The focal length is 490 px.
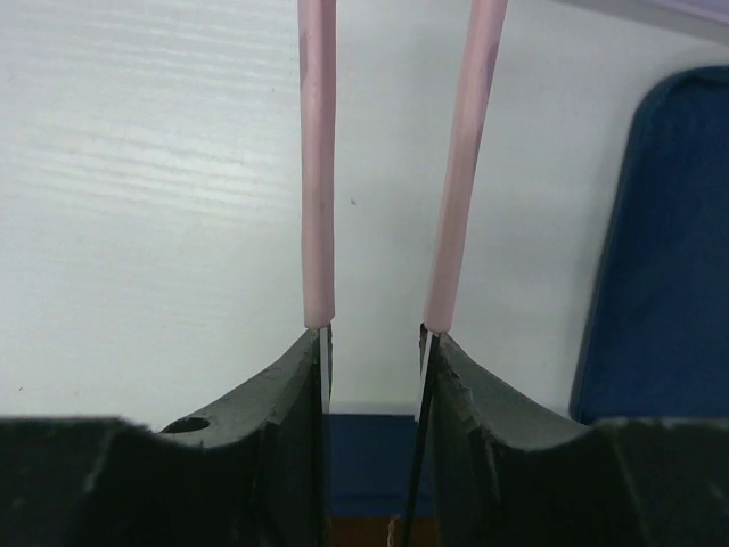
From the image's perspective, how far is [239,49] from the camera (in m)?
0.18

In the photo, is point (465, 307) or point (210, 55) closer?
point (210, 55)

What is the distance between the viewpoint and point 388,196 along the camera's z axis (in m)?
0.21

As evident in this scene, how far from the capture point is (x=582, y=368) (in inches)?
9.41

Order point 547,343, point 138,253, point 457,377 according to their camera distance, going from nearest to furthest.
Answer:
point 457,377 < point 138,253 < point 547,343

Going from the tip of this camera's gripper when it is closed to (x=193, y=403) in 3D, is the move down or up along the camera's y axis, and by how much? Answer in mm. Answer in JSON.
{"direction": "down", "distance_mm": 47}

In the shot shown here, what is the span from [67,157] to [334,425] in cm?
16.6

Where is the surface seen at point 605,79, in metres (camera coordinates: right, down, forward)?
(0.096, -0.078, 0.193)

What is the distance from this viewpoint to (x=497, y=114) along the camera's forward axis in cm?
19.7

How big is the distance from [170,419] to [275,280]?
9.4cm

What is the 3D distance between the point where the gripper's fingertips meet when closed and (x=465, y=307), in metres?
0.09

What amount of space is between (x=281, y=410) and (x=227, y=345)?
159 millimetres

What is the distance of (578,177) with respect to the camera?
0.682 ft

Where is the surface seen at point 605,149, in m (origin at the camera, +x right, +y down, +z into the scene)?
(0.102, -0.052, 0.204)

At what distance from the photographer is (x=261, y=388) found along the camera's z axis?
0.09m

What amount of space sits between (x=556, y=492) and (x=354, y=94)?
6.86 inches

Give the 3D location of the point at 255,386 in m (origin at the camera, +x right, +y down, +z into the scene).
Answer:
(-0.021, 0.022, 0.095)

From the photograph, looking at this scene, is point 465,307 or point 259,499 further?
point 465,307

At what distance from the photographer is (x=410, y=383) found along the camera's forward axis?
0.800 ft

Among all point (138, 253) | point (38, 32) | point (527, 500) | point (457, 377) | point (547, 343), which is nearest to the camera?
point (527, 500)

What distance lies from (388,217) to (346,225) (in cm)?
1.8

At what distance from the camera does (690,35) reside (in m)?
0.19

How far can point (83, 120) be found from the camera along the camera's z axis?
7.58 inches

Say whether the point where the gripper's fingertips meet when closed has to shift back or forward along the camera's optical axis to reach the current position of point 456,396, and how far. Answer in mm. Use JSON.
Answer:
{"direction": "back", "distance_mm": 61}

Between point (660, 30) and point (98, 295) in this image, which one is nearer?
point (660, 30)

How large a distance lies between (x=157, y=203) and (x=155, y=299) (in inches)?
1.74

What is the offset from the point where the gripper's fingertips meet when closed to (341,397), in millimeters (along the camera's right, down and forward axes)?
(-15, 44, 96)
